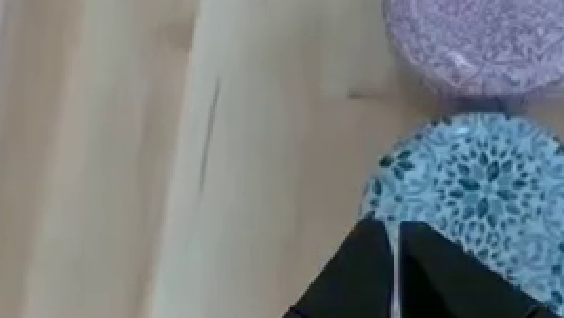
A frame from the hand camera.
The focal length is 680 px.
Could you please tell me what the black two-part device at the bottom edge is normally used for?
Gripping and picking up objects
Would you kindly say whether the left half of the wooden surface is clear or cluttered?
The left half of the wooden surface is clear.
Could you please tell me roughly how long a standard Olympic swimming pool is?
50 metres
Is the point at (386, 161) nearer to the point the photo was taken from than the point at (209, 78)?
Yes
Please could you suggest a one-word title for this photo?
Patterns
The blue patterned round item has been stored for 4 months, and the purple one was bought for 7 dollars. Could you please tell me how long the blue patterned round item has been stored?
4 months
